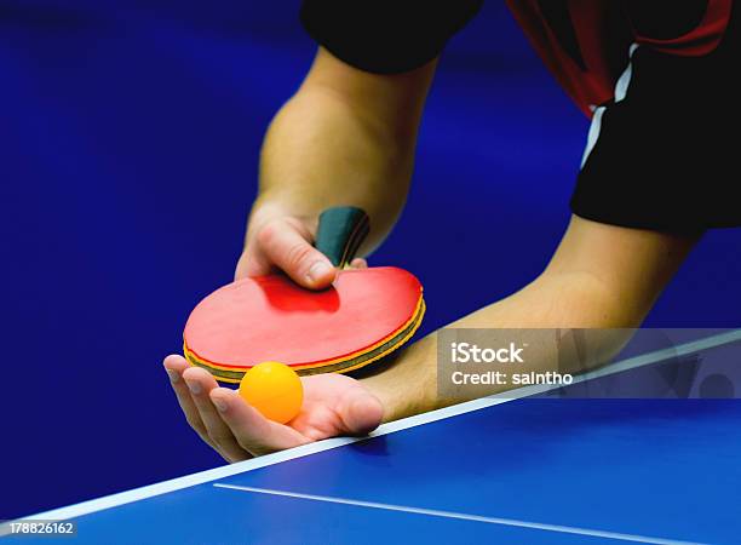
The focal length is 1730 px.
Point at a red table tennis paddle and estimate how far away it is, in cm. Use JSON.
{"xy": [309, 314], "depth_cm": 115.5}
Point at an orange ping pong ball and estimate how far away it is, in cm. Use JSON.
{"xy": [273, 390], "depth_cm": 100.2}
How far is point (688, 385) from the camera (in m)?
1.180
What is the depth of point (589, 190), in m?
1.216
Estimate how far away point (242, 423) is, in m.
0.972
